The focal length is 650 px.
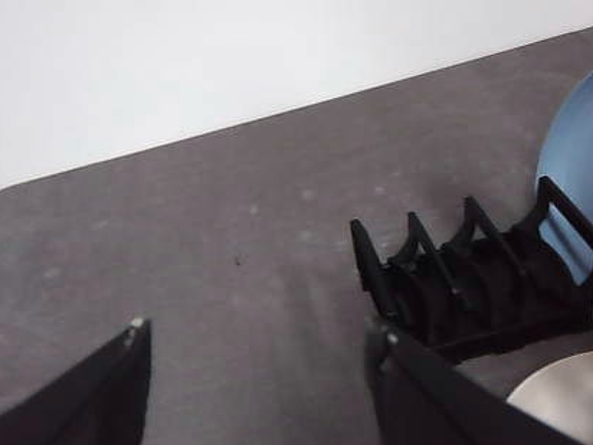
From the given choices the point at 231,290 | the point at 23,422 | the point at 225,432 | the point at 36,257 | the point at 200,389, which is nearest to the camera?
the point at 23,422

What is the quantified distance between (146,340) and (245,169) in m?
0.69

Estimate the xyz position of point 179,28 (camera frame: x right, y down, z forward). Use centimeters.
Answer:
(-14.7, -24.4, 80.9)

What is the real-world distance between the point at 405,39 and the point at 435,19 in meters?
0.04

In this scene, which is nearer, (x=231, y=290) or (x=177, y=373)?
(x=177, y=373)

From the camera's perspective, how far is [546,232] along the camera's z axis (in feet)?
1.96

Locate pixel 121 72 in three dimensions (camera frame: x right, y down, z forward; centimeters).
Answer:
(-22.5, -19.3, 82.9)

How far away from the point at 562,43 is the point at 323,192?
0.41 m

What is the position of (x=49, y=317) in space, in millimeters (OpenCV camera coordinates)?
(-256, 99, 669)

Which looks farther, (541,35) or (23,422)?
(541,35)

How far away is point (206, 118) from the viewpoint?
891 millimetres

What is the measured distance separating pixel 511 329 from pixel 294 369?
0.588 ft

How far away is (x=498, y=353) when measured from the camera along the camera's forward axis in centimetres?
53.8

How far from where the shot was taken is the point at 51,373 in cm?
61.0

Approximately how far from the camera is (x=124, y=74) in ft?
2.72

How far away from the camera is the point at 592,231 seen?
518 millimetres

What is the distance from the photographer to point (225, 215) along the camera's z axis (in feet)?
2.45

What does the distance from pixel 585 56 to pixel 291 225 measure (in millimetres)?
454

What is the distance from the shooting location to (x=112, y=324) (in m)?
0.65

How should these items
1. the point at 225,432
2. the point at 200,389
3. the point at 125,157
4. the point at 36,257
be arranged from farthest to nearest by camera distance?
1. the point at 125,157
2. the point at 36,257
3. the point at 200,389
4. the point at 225,432

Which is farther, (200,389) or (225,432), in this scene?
(200,389)

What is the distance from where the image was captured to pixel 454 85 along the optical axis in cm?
86.9

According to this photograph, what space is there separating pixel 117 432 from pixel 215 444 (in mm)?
442
